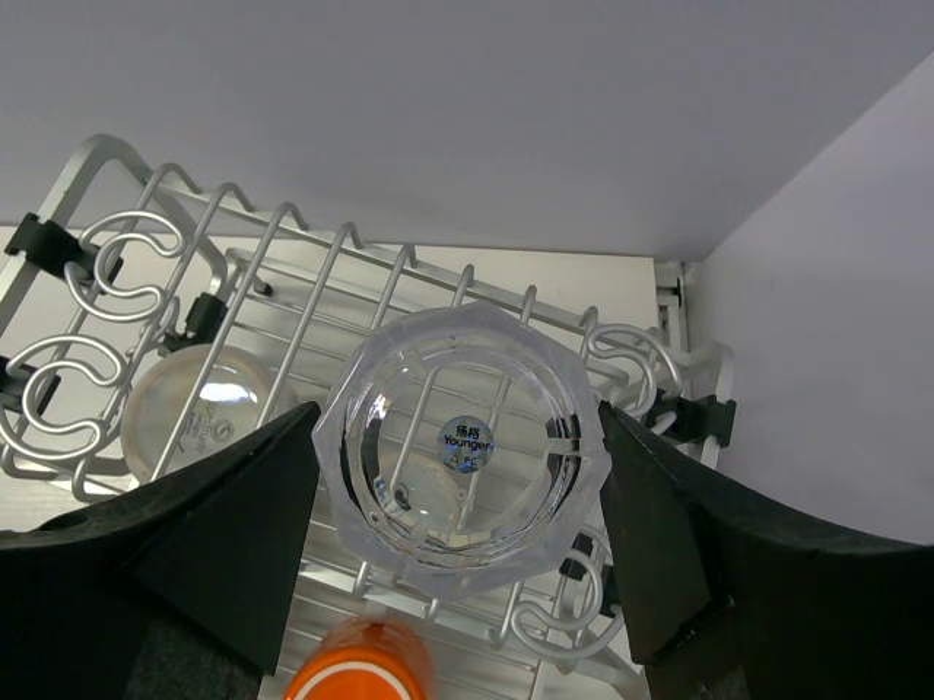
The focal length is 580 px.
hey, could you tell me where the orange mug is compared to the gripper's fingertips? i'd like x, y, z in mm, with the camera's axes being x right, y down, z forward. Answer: (-51, 151, 159)
